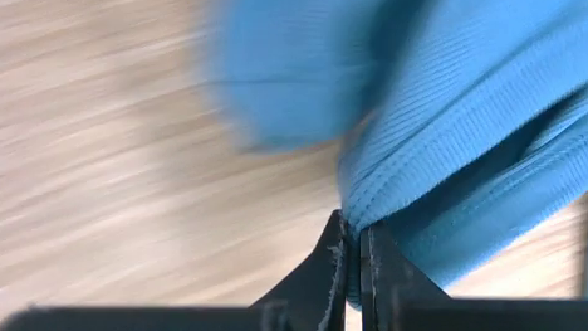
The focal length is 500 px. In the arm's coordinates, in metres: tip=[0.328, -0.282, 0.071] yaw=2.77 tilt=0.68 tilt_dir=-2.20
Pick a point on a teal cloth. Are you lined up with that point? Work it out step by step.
Teal cloth: pixel (537, 33)
Where the gripper would land if lowered vertically: (332, 179)
Offset right in the image ≈ 0.064 m
Offset up in the image ≈ 0.057 m
Image right, in the arm's axes = (cos(yaw), sin(yaw)) = (cos(2.77), sin(2.77)) = (-0.932, 0.363)
Image up, in the arm's axes = (-sin(yaw), cos(yaw)) = (-0.363, -0.932)
Move = offset right · image right + offset up · image up = 0.064 · (-0.932, 0.363) + 0.057 · (-0.363, -0.932) = (-0.080, -0.030) m
New position = tip + move = (0.328, -0.282) + (-0.080, -0.030) = (0.248, -0.312) m
Distance to move = √((-0.080)² + (-0.030)²) = 0.085 m
Lined up (within 0.02 m)? 0.085 ≥ 0.02, so no
